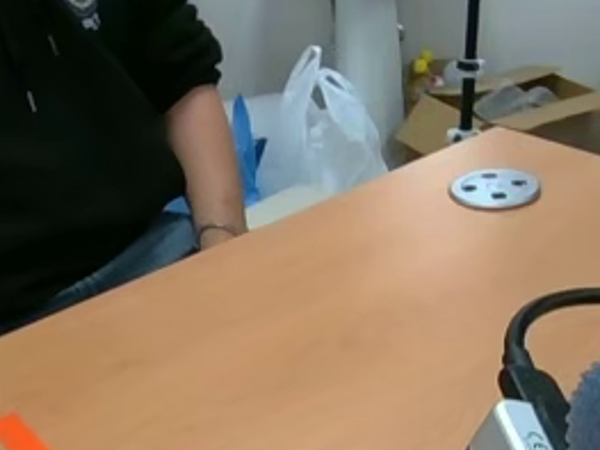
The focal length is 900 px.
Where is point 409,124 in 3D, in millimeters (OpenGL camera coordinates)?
(283, 258, -2477)

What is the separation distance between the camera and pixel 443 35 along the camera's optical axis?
8.640 feet

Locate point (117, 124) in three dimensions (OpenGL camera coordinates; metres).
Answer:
(-0.194, 0.105, -0.956)

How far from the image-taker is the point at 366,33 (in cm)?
243.3

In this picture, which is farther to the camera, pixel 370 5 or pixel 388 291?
pixel 370 5

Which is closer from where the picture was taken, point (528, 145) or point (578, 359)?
point (578, 359)

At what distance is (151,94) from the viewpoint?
1.046 m

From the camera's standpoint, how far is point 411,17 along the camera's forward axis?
2616 millimetres

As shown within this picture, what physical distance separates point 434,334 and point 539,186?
0.829ft

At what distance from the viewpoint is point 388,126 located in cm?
256.9

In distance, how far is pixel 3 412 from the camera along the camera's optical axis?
56.9cm

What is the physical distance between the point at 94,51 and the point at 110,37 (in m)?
0.038

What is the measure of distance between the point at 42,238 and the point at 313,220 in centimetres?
29.2

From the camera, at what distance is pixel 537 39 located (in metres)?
2.601

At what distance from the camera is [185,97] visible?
1.068 meters

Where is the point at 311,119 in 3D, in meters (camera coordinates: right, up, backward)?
(0.022, 0.250, -2.267)

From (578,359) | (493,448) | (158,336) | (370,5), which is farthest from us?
(370,5)

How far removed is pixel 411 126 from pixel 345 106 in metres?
0.307

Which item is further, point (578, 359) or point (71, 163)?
point (71, 163)

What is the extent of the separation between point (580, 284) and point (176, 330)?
0.970 ft

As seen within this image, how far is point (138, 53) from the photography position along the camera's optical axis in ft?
3.313

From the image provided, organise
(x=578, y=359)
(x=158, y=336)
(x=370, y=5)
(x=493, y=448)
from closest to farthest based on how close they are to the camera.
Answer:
(x=493, y=448), (x=578, y=359), (x=158, y=336), (x=370, y=5)

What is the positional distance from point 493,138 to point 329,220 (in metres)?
0.233
